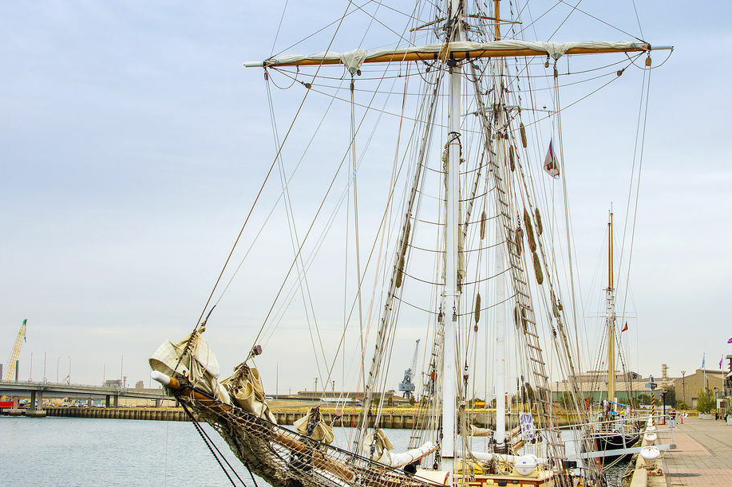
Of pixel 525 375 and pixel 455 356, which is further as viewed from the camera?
pixel 525 375

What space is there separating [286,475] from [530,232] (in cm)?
1200

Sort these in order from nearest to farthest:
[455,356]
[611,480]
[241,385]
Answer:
[241,385] → [455,356] → [611,480]

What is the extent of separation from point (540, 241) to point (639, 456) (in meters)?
9.94

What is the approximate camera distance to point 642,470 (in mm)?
24404

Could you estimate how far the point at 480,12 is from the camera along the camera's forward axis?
24330 mm

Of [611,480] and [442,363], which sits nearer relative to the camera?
[442,363]

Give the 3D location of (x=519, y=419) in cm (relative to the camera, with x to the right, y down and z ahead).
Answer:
(444, 508, 2650)

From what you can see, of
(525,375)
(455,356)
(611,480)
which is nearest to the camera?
(455,356)

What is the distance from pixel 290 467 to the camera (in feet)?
40.8

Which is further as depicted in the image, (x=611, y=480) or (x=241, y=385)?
(x=611, y=480)

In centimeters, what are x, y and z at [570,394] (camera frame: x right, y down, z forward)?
(589, 433, 2633)

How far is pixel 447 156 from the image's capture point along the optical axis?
63.0ft

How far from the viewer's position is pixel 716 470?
83.7 feet

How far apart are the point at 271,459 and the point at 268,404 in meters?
0.72

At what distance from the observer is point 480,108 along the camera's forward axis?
70.0 feet

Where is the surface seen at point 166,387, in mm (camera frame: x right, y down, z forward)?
(-2268, 1663, 10890)

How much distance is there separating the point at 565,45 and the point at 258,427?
13232 mm

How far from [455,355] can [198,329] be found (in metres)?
7.78

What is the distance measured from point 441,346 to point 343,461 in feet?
23.8

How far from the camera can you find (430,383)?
79.9ft

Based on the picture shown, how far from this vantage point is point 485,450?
2701 centimetres

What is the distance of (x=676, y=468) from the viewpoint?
27657 mm
